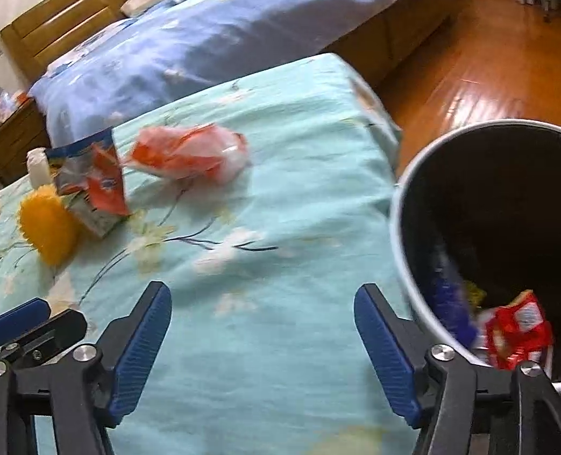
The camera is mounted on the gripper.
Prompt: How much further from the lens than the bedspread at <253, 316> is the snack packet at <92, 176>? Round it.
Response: 6 cm

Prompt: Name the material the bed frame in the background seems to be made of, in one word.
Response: Wood

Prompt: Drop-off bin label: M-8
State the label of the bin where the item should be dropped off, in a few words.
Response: Bin M-8

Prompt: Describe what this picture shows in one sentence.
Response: A two-fingered gripper is over a table with a pale blue-green floral cloth, with several small colourful items on the left, a round container holding packets on the right, and a bed behind.

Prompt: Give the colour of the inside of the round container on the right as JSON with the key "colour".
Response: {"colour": "black"}

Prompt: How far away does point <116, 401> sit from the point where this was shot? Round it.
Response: 7 cm

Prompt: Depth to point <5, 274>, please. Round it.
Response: 28 cm

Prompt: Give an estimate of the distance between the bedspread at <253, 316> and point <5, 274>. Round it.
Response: 33 cm

